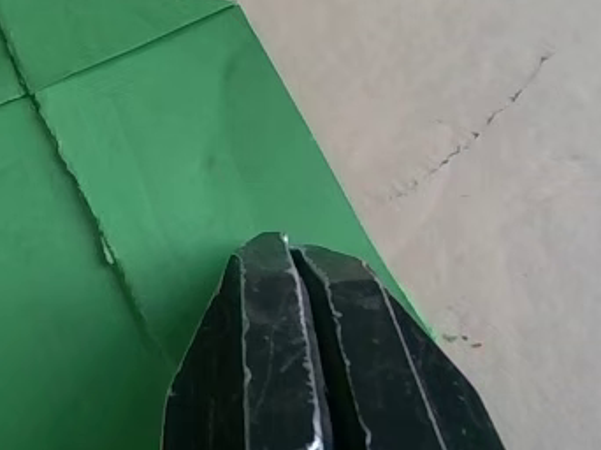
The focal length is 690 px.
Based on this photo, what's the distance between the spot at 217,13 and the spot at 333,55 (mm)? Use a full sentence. The segment joining the spot at 217,13 and the spot at 333,55 has a length of 24 mm.
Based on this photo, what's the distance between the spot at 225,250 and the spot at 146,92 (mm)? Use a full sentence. The segment joining the spot at 225,250 and the spot at 146,92 has a length of 34 mm.
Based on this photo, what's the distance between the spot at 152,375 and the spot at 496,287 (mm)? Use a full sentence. The segment joining the spot at 152,375 and the spot at 496,287 has a length of 55 mm.
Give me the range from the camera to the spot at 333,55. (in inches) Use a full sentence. The distance between the lens and the spot at 333,55 is 5.1 in.
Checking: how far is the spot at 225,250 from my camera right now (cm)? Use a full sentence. The range from the camera to the spot at 225,250 is 10.8 cm.
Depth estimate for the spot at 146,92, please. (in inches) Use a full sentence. The spot at 146,92 sits 4.7 in from the camera.
